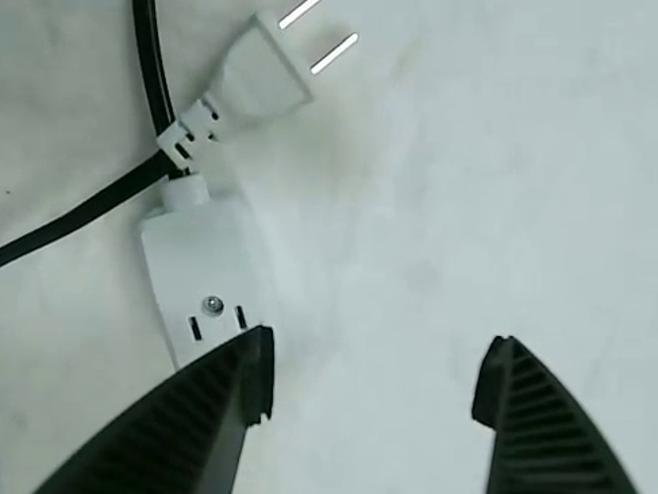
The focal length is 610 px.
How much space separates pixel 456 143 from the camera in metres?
0.165

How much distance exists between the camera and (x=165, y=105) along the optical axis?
0.150m

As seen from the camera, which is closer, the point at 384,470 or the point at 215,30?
the point at 215,30

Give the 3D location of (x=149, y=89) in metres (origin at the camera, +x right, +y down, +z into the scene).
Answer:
(-0.044, -0.038, 0.150)

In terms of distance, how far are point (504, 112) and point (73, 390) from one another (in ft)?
0.477

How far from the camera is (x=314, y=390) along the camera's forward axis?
0.603 feet

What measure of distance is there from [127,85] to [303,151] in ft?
0.155

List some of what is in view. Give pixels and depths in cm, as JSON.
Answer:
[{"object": "white two-prong plug", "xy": [256, 76], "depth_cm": 15.1}, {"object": "white rectangular outlet socket block", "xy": [206, 273], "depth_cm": 15.2}]

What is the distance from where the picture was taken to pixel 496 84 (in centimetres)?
16.1

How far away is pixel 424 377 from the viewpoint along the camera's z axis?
0.608ft

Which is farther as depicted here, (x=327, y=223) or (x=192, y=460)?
(x=327, y=223)

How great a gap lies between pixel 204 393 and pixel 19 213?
0.288 ft

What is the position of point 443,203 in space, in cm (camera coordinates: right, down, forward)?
(3.2, -1.2, 16.9)

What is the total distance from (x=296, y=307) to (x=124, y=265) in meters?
0.049

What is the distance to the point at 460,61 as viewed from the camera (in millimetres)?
159

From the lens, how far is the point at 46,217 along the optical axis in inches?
6.39

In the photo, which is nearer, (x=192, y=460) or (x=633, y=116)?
(x=192, y=460)

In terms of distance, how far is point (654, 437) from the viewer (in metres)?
0.197
